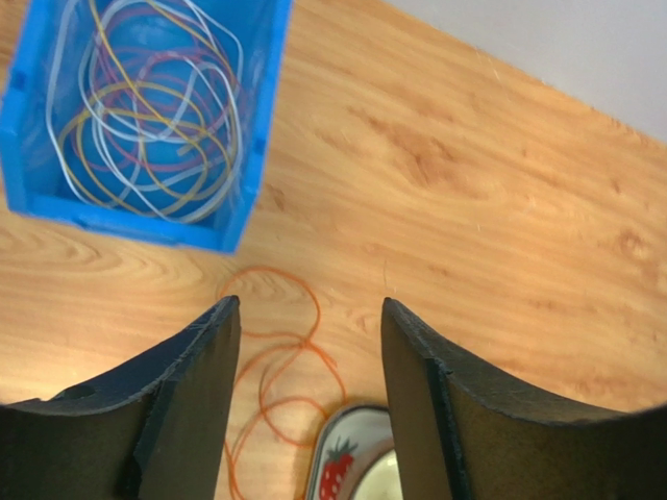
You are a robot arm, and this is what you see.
Query: What's the camera's distance to the spot at pixel (609, 238)?
Result: 568 mm
Query: How far away from the viewer does the spot at pixel (402, 109) sit?
Result: 472 mm
Query: Which of these is closer to the viewer: the spot at pixel (659, 68) or the spot at pixel (145, 473)?
Result: the spot at pixel (145, 473)
Query: Find the real distance, not the image one, between the spot at pixel (659, 68) and the spot at pixel (402, 109).
Result: 281 mm
Query: whats closer to the camera the spot at pixel (94, 121) or the spot at pixel (310, 156)
Result: the spot at pixel (94, 121)
Query: Let me know the depth of the spot at pixel (126, 197).
Result: 357 mm
Query: From the spot at pixel (310, 156), how far is the spot at pixel (126, 197)?
Result: 168 mm
